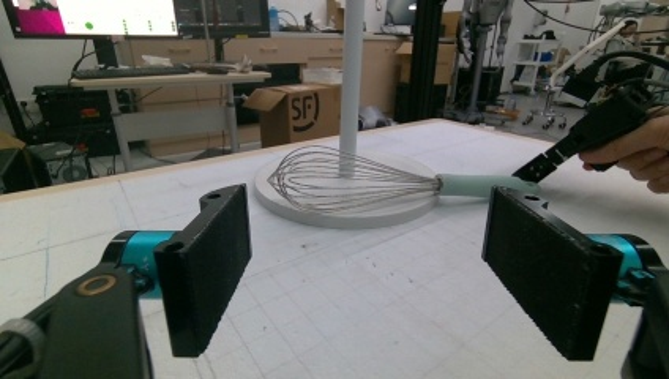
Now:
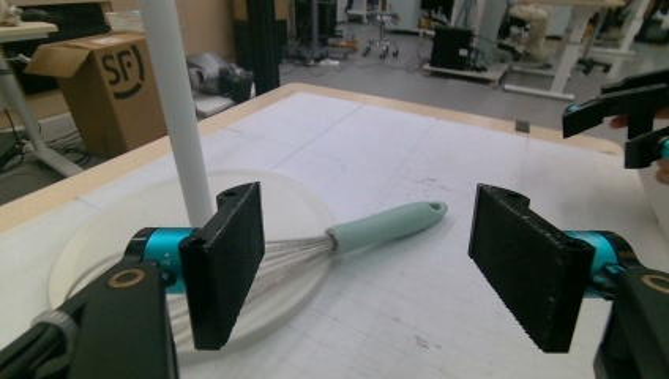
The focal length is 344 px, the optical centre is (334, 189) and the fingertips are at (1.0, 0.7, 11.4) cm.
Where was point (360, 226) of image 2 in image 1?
[463, 179]
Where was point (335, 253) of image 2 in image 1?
[439, 192]
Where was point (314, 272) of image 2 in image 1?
[420, 201]
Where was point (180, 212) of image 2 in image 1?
[332, 162]
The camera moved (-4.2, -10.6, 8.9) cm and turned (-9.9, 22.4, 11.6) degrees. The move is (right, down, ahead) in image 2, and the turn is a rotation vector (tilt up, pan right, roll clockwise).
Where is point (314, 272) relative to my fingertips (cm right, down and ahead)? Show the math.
Match in image 1: (420, 201)
Lens distortion: small
Corrected for the turn = (420, 201) rotated by (9.9, -22.4, -11.6) degrees = (279, 137)
Shift in y = 137 - 272 = -135 px
Pixels from centre = 137 - 189 = -52 px
Depth = (focal length × move down - pixels from centre × move ahead) / shift = (344 × (-10.6) - (-52) × 8.9) / (-135) = (-3646.4 - (-462.8)) / (-135) = -3183.6 / (-135) = 23.6 cm
Right of the camera = (x - centre x) × depth / focal length = (314 - 334) × 23.6 / 344 = -1.4 cm
Down from the camera = (y - centre y) × depth / focal length = (272 - 189) × 23.6 / 344 = 5.7 cm
Offset = (right, down, depth) - fingertips = (-1.4, 5.7, 23.6) - (1.0, 0.7, 11.4) = (-2.4, 5.0, 12.2) cm
Between the fingers? no
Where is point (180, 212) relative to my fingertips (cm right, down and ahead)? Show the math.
Match in image 1: (332, 162)
Lens distortion: small
Corrected for the turn = (332, 162) rotated by (9.9, -22.4, -11.6) degrees = (175, 111)
Shift in y = 111 - 212 = -101 px
Pixels from centre = 111 - 189 = -78 px
Depth = (focal length × move down - pixels from centre × move ahead) / shift = (344 × (-10.6) - (-78) × 8.9) / (-101) = (-3646.4 - (-694.2)) / (-101) = -2952.2 / (-101) = 29.2 cm
Right of the camera = (x - centre x) × depth / focal length = (180 - 334) × 29.2 / 344 = -13.1 cm
Down from the camera = (y - centre y) × depth / focal length = (212 - 189) × 29.2 / 344 = 2.0 cm
Offset = (right, down, depth) - fingertips = (-13.1, 2.0, 29.2) - (1.0, 0.7, 11.4) = (-14.1, 1.3, 17.8) cm
Between the fingers? no
